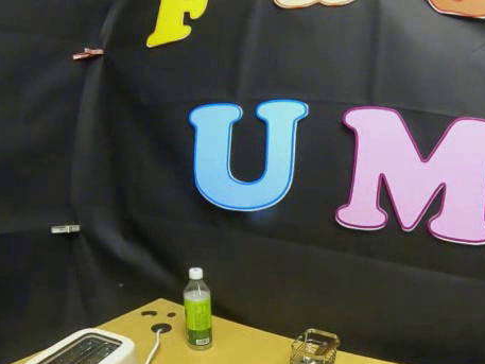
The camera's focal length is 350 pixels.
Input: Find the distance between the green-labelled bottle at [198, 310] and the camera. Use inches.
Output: 27.5
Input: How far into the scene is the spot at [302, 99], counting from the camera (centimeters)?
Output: 79.1
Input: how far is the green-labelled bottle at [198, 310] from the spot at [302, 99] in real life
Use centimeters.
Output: 59.3
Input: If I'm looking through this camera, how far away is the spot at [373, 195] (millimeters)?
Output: 702
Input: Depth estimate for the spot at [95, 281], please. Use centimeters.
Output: 110.4
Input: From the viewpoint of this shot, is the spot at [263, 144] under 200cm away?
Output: Yes
